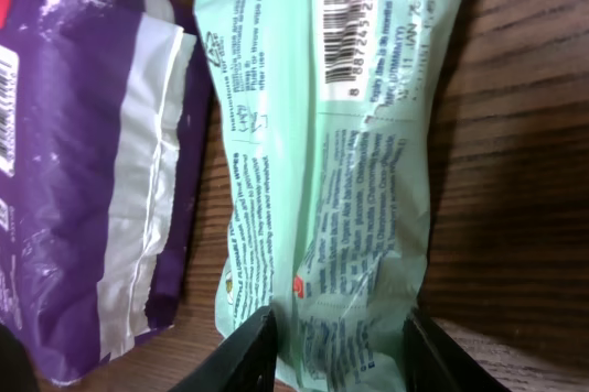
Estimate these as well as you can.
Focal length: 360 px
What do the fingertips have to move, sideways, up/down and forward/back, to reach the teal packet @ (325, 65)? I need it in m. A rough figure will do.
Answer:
Left 0.00 m, up 0.06 m, forward 0.01 m.
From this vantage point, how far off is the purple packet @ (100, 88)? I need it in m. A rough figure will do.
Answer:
Around 0.09 m.
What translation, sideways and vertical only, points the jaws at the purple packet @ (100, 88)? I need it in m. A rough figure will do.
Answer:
Left 0.06 m, up 0.06 m.
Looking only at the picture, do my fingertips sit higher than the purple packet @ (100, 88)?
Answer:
No.
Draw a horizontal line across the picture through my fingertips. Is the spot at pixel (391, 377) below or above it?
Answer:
Below.
